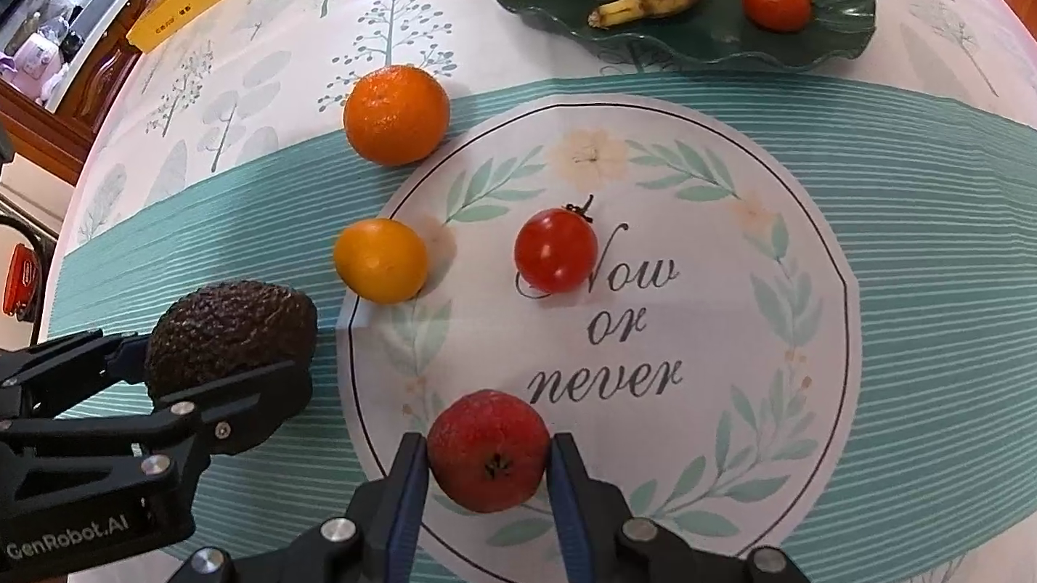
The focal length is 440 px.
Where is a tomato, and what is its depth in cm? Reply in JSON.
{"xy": [555, 250], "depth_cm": 13.9}
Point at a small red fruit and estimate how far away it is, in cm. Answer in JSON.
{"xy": [489, 448], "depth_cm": 11.0}
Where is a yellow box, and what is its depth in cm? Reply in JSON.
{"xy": [188, 8], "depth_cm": 34.5}
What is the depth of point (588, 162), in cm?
16.6
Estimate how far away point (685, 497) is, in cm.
12.8
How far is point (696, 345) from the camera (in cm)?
13.9
